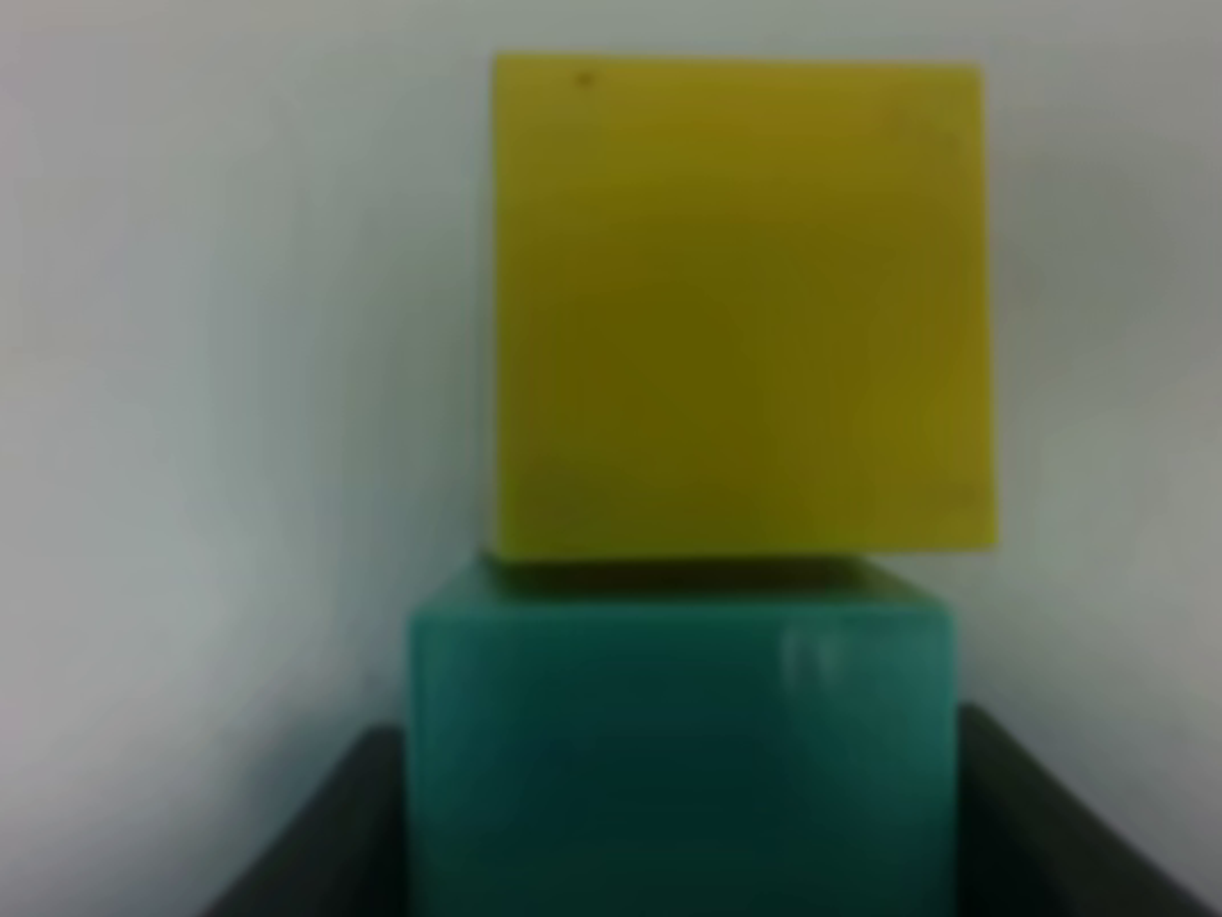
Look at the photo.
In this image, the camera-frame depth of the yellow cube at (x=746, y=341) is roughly 0.11 m.
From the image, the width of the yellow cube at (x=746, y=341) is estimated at 0.04 m.
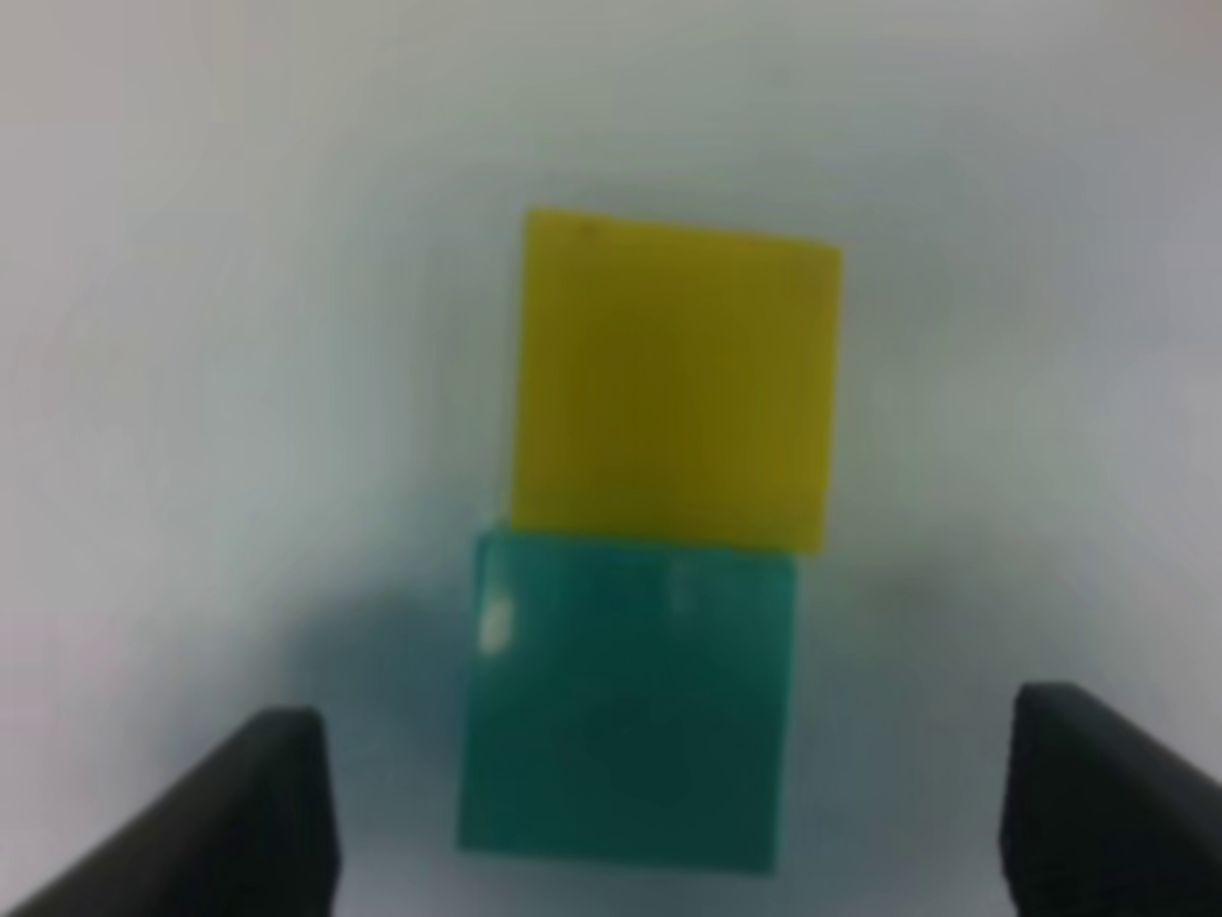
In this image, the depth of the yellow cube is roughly 0.14 m.
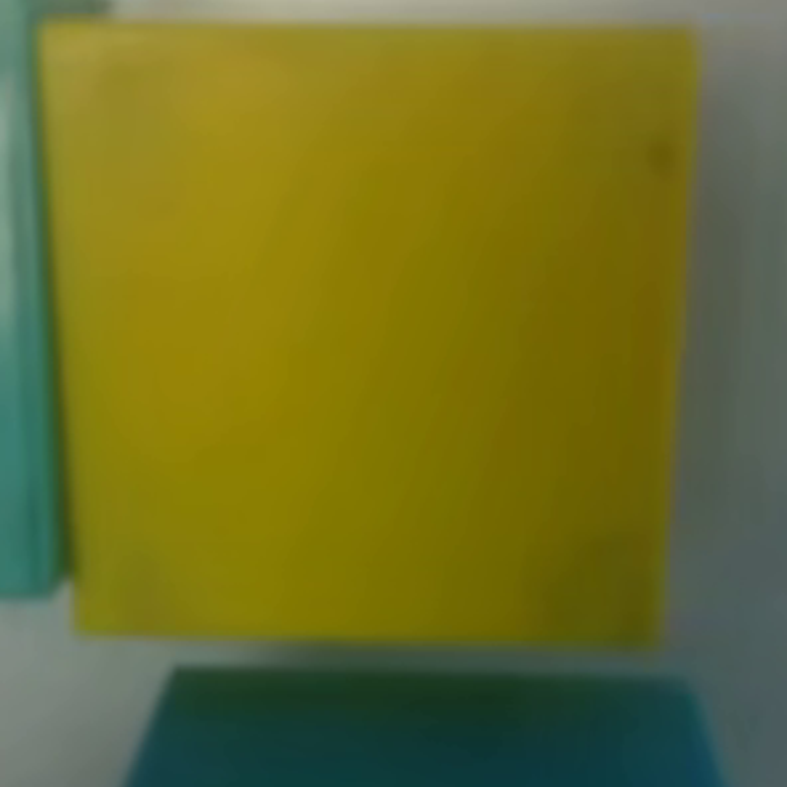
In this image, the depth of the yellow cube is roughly 0.10 m.
